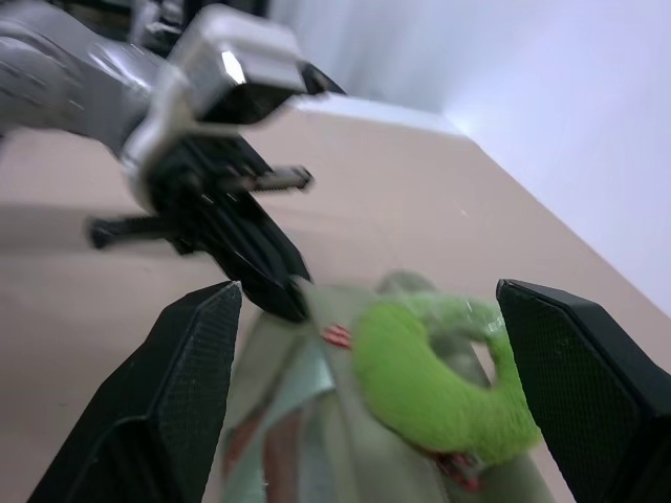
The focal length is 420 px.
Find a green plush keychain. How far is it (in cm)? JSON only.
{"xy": [438, 411], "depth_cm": 13.1}
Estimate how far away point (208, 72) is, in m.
0.17
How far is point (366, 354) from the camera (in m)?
0.15
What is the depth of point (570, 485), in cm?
7.4
